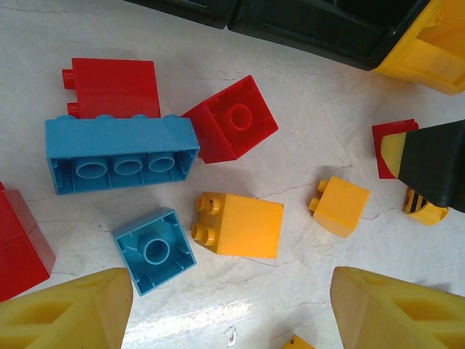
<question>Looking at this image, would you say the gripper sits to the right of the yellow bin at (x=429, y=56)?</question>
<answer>nope</answer>
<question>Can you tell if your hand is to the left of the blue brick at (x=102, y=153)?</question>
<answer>nope</answer>
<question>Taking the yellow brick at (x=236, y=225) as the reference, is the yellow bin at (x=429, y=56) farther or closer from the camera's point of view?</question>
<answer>farther</answer>
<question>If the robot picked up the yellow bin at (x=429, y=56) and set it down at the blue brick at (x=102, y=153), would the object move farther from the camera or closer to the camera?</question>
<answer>closer</answer>
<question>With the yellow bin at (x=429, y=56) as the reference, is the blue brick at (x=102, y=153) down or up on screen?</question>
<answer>down</answer>
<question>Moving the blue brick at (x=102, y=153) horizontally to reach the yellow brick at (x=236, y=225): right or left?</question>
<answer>right</answer>
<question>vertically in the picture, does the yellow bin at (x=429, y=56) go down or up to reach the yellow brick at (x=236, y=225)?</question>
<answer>down</answer>
